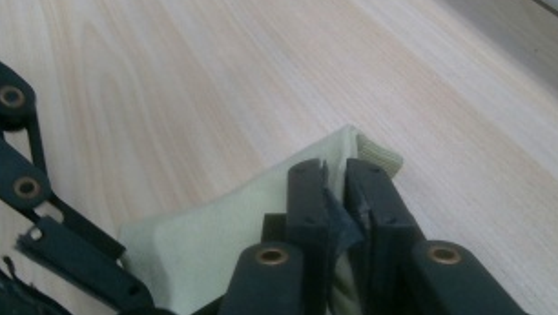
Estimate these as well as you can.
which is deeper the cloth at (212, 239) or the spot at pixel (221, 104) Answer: the spot at pixel (221, 104)
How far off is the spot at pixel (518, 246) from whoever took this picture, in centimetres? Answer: roughly 12.0 cm
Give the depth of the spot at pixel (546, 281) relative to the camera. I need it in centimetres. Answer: roughly 11.3 cm
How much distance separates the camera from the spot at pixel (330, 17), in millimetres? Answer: roughly 195 mm
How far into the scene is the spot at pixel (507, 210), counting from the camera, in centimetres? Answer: roughly 12.7 cm
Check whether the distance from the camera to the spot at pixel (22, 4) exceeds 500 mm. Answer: no
